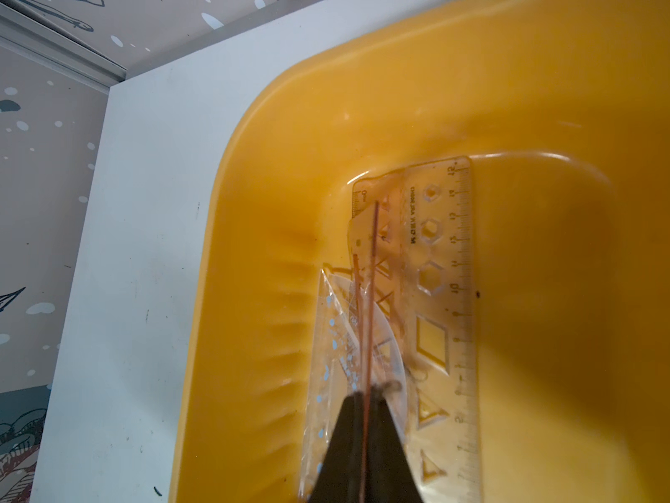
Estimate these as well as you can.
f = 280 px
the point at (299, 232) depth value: 15.4 cm
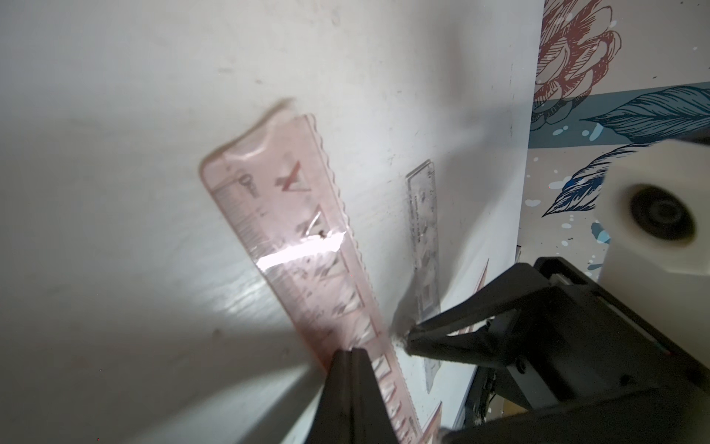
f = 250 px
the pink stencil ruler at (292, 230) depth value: 7.4 cm
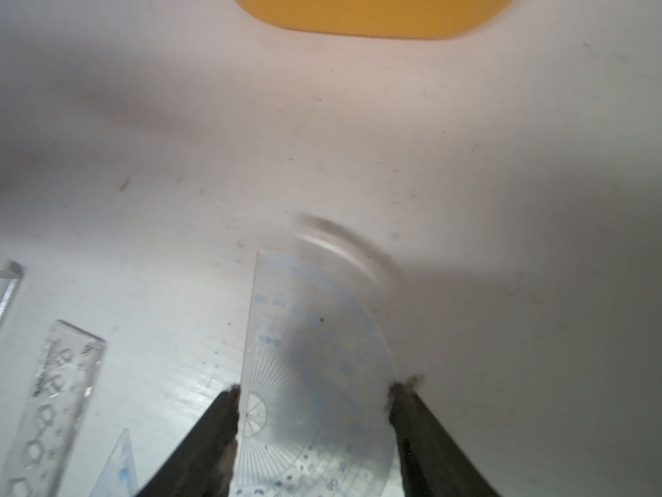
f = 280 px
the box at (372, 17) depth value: 12.0 cm
